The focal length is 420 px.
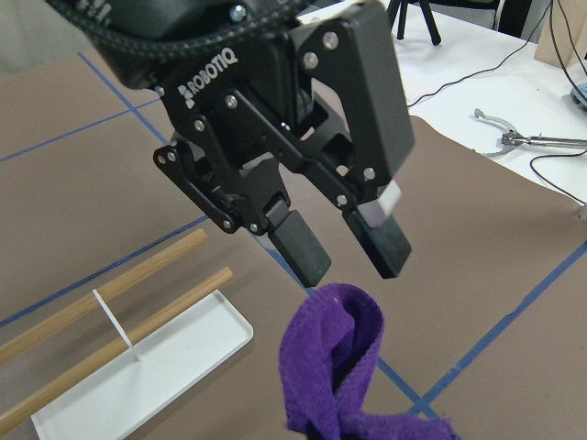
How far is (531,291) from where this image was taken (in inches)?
21.06

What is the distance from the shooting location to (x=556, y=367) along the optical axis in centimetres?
46.5

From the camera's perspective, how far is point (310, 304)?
7.13 inches

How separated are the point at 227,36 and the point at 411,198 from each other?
0.56 m

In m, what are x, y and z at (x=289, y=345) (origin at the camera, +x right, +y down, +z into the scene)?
(-0.002, 0.050, 0.168)

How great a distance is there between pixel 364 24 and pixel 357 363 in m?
0.14

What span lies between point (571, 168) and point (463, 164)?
0.31 meters

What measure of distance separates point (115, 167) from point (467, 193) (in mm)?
615

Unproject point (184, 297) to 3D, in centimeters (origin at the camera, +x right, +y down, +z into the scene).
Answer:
(-11.4, 8.2, 43.9)

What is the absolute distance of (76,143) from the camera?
84.6 centimetres

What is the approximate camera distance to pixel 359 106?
156 mm

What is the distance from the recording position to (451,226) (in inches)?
24.49

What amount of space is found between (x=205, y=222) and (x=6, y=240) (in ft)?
1.04

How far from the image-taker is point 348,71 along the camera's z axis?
15.0cm

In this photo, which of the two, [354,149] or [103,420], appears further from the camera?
[103,420]

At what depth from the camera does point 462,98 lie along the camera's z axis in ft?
3.50

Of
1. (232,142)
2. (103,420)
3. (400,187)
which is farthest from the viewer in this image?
(400,187)

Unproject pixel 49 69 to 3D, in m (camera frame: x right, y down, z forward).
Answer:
(-0.639, -0.391, 1.105)

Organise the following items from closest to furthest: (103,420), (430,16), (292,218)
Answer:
1. (292,218)
2. (103,420)
3. (430,16)

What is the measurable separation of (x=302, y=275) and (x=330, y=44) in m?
0.12

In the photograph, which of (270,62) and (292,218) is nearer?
(270,62)

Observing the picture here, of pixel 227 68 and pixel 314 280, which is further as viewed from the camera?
pixel 314 280

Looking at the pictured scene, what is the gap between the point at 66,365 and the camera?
50.8cm
